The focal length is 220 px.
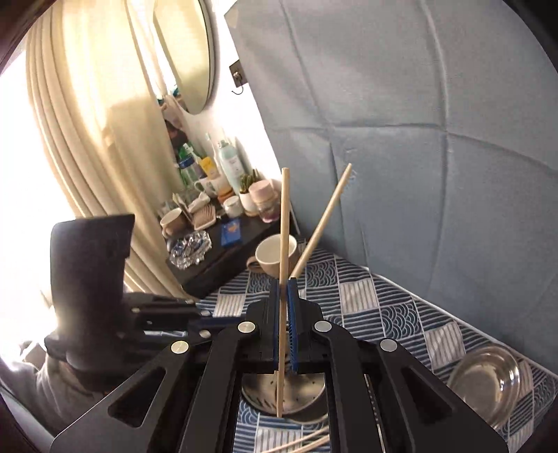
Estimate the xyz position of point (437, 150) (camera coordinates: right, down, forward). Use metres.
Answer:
(0.182, -0.093, 0.184)

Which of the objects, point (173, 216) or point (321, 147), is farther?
point (173, 216)

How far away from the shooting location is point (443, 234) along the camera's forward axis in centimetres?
23.4

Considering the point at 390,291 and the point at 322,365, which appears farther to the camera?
the point at 390,291

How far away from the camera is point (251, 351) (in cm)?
6.9

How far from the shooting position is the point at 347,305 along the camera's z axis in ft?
1.293

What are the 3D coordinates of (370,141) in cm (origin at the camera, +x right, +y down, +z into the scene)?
(12.7, -12.4, 26.0)

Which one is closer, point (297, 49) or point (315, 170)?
point (297, 49)

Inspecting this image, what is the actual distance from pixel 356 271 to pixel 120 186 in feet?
3.271

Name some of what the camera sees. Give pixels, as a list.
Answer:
- steel holder (282,390)
- tan chopstick (283,265)
- pale chopstick (324,223)

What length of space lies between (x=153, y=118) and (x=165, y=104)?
10.8 cm

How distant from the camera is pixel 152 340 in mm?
108

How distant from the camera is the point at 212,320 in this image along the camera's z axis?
0.157 m

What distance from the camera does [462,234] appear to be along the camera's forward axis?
20.5 centimetres

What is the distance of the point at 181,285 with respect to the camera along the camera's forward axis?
480 mm

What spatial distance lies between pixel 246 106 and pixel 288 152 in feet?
0.547

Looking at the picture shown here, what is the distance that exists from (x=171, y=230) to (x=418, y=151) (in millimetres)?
706

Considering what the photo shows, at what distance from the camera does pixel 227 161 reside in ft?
1.982
